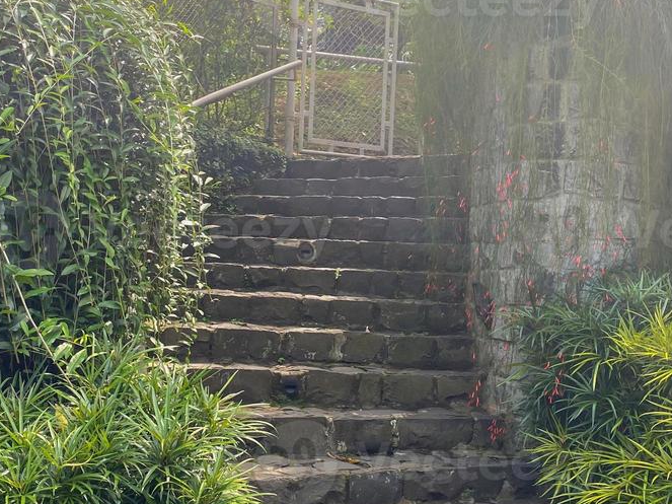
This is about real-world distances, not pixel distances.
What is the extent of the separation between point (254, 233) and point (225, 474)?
11.4 ft

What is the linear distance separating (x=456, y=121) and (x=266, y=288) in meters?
1.44

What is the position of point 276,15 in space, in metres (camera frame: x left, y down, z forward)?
(0.55, -2.14, 8.05)

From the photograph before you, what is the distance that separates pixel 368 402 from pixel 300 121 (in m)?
4.47

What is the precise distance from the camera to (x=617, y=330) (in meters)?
3.73

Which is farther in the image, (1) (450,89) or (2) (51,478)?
(1) (450,89)

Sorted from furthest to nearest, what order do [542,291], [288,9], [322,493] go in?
[288,9]
[542,291]
[322,493]

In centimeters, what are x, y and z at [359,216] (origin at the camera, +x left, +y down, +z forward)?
(-15, -23, 587)

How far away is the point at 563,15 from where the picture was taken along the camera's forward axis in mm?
4291

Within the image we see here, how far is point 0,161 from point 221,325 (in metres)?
2.03

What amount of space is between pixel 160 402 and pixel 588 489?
6.23 ft

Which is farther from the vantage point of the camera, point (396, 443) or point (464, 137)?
point (464, 137)

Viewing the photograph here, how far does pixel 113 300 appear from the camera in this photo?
2996 millimetres

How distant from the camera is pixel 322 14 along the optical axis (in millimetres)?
8473

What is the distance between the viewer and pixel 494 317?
4562mm

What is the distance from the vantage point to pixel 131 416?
2.37 metres

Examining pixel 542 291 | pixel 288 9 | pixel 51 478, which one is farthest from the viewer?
pixel 288 9

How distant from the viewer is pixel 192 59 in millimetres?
7514

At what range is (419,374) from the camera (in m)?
4.42

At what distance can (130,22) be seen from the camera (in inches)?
127

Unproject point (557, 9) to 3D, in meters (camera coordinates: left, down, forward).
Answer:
(-1.05, -1.15, 4.29)

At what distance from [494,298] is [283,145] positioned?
13.3ft

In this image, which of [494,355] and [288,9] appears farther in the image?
[288,9]
